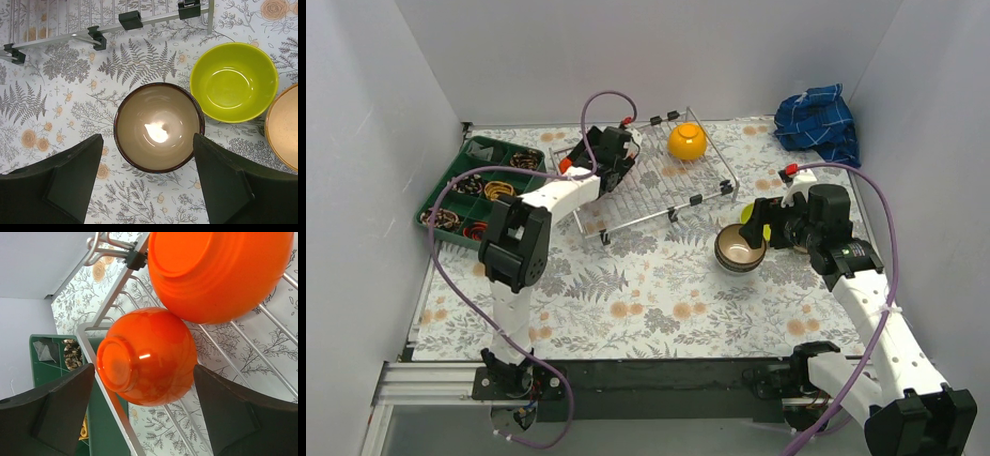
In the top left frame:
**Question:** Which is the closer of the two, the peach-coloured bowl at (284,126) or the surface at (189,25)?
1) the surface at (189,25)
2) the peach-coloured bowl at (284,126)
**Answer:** 2

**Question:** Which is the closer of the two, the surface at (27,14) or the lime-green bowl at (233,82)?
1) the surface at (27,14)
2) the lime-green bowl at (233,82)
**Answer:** 2

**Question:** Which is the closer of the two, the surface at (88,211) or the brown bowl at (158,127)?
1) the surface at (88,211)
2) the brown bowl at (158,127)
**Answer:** 2

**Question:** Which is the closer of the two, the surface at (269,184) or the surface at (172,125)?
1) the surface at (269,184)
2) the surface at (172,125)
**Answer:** 1

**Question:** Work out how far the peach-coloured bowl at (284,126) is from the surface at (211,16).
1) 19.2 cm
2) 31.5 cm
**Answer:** 1

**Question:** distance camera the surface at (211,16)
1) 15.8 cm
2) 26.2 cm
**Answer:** 2

